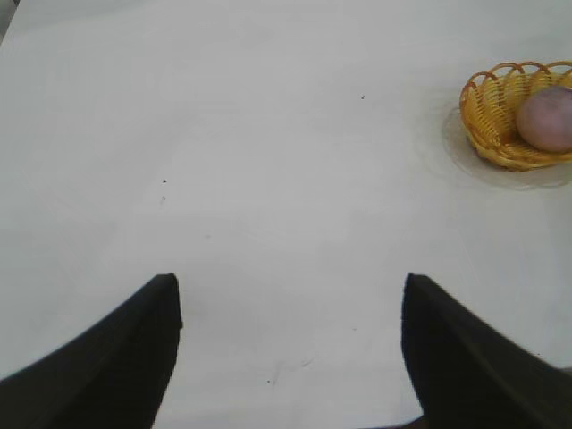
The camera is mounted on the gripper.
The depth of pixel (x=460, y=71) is 20.7 inches.
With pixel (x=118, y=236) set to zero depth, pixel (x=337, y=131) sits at 2.9 inches.
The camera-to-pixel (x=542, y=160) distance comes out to 16.2 inches.
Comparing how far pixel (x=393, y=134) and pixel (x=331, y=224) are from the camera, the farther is pixel (x=393, y=134).
